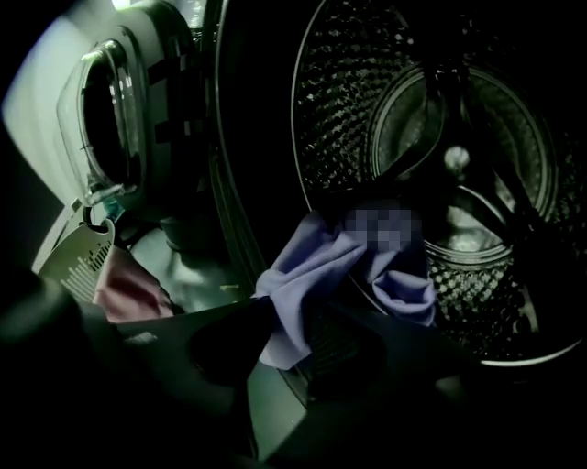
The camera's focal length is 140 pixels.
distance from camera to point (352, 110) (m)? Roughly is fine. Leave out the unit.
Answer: 0.28
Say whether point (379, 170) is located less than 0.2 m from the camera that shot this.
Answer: nope
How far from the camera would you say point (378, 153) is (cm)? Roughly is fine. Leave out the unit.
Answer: 37
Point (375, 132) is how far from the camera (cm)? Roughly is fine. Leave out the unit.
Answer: 35
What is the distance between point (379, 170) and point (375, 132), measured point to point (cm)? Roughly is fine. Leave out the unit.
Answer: 13
